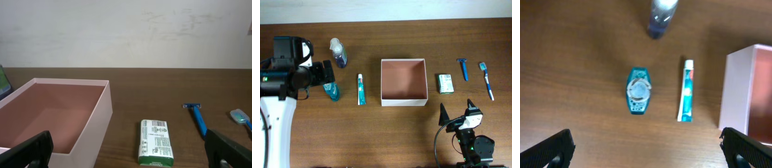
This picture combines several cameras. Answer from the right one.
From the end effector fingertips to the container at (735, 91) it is 30.9 cm.
